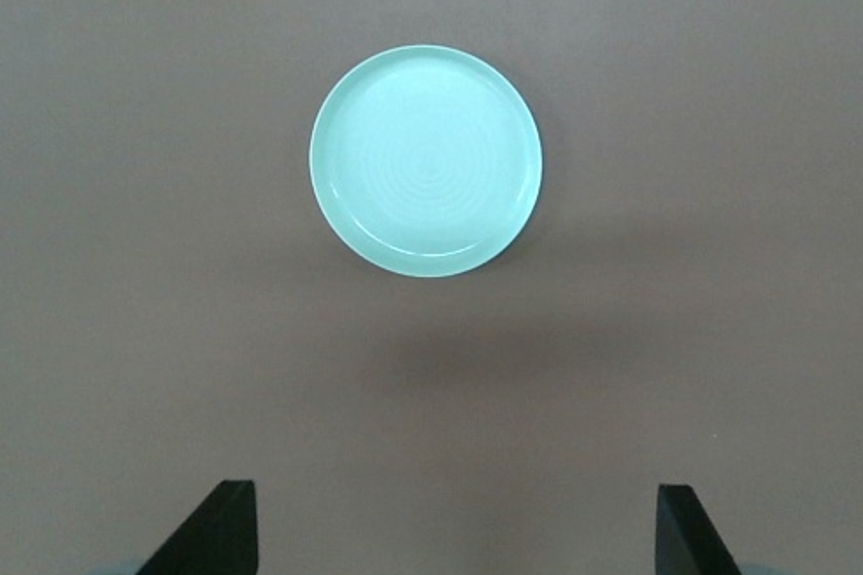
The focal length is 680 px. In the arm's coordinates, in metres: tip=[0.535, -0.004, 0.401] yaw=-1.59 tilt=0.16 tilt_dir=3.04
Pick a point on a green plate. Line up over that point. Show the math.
Green plate: at (423, 146)
Going straight down, the gripper lands at: (495, 199)
Error right in the image ≈ -0.057 m
Error up in the image ≈ 0.044 m
Image right, in the arm's axes = (cos(yaw), sin(yaw)) = (cos(-1.59), sin(-1.59)) = (-0.019, -1.000)
Image up, in the arm's axes = (-sin(yaw), cos(yaw)) = (1.000, -0.019)
Move = error right · image right + error up · image up = -0.057 · (-0.019, -1.000) + 0.044 · (1.000, -0.019) = (0.045, 0.056) m
Goal = tip + move = (0.535, -0.004) + (0.045, 0.056) = (0.580, 0.052) m
Distance to move = √(0.045² + 0.056²) = 0.072 m
Lined up before moving (within 0.02 m)? 0.072 ≥ 0.02, so no
